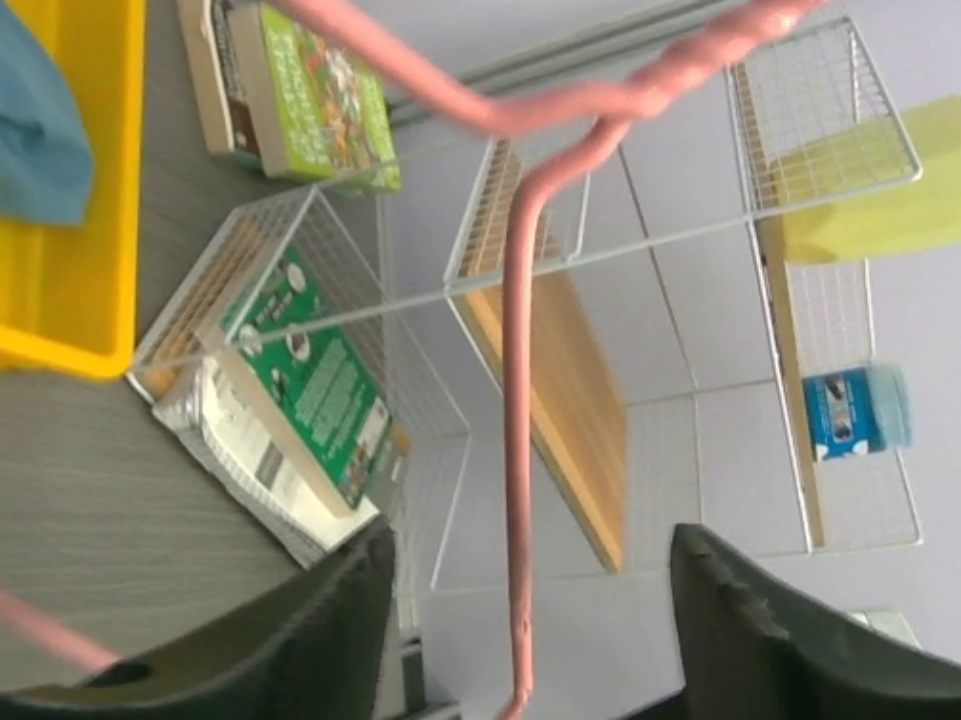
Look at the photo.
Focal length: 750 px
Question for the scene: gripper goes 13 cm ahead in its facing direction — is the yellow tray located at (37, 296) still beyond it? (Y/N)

Y.

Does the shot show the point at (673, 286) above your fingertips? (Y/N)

Y.

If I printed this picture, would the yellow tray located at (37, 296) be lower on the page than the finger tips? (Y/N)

N.

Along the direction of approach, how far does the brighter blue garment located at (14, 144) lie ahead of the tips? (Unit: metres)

Looks like 0.304 m.

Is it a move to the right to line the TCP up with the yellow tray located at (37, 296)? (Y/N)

N.

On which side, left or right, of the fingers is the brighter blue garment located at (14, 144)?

Going by the photo, left.

